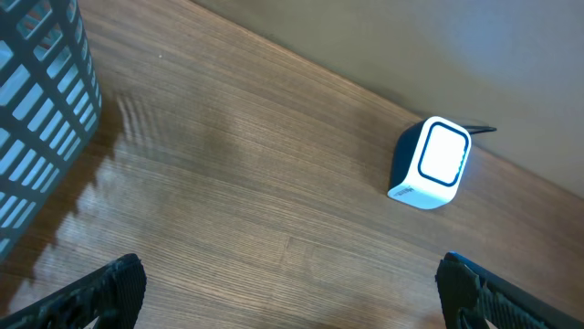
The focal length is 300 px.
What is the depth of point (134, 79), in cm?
39.5
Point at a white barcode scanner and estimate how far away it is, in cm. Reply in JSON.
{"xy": [431, 155], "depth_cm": 42.5}
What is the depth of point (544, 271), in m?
0.535
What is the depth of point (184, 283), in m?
0.346
